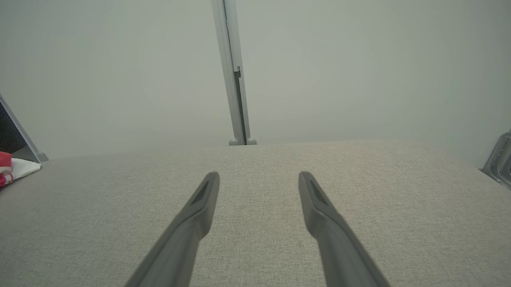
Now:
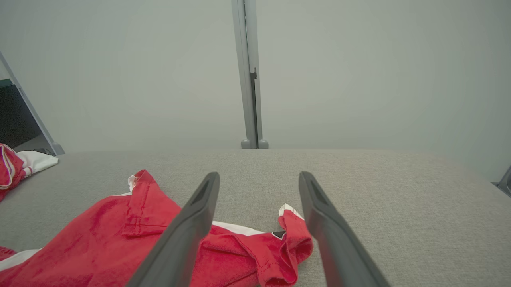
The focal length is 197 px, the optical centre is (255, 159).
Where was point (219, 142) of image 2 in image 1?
[207, 143]
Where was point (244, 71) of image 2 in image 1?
[228, 71]
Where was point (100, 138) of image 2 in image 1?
[86, 144]
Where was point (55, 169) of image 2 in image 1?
[37, 174]
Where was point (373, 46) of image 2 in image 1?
[352, 41]
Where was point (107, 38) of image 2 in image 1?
[88, 42]
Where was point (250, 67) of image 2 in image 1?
[233, 67]
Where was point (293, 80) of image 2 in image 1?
[276, 77]
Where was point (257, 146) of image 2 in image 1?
[245, 143]
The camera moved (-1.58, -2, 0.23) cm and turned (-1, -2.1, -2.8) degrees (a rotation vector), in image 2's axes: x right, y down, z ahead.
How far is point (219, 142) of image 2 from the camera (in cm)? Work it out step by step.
In image 1: (207, 143)
Lens distortion: small
Without the rotation = (207, 143) rotated by (1, 2.1, 2.8) degrees = (215, 138)
Shift in x = 215 - 219 = -4 px, too small to triangulate
Depth by eye ≈ 83.4 cm
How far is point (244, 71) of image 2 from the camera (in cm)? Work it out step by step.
In image 1: (228, 71)
Lens distortion: small
Without the rotation = (228, 71) rotated by (1, 2.1, 2.8) degrees = (240, 66)
Shift in y = 66 - 71 = -5 px, too small to triangulate
Depth by eye ≈ 67.1 cm
